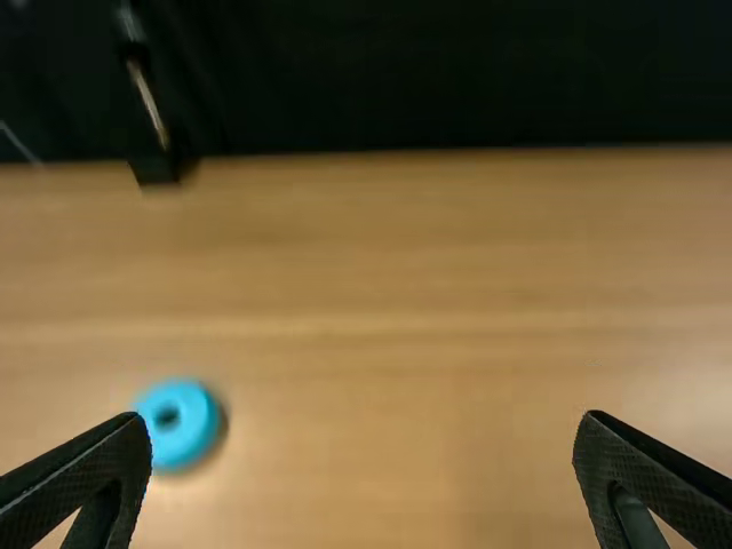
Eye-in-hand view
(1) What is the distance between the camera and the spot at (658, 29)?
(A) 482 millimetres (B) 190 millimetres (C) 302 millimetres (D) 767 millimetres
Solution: A
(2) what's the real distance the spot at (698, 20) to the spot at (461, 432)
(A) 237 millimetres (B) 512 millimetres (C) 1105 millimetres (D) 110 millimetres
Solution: B
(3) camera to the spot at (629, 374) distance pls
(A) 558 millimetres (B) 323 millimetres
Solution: B
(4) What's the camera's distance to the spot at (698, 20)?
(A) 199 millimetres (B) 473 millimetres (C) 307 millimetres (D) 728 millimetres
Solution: B
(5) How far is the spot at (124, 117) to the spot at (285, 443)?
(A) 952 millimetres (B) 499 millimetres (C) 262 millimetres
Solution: B
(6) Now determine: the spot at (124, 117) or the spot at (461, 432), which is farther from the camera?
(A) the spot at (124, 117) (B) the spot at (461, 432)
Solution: A
